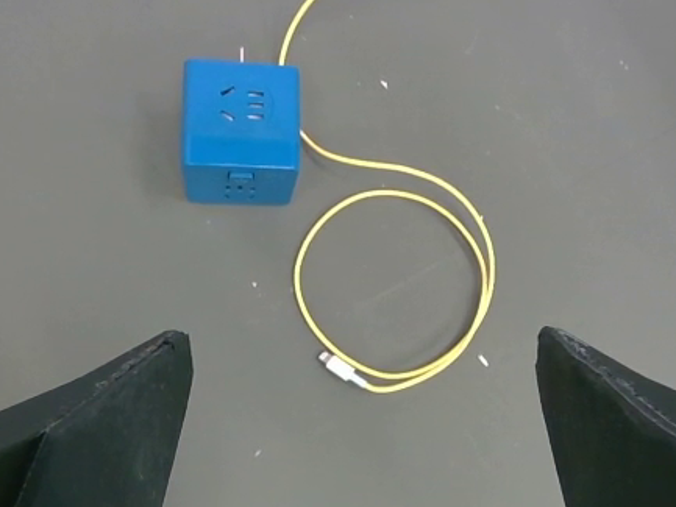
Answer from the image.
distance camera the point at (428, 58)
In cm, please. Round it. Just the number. 41
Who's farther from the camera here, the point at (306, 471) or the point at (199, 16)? point at (199, 16)
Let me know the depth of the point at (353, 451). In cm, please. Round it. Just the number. 34
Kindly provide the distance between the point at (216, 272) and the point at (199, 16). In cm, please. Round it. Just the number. 16
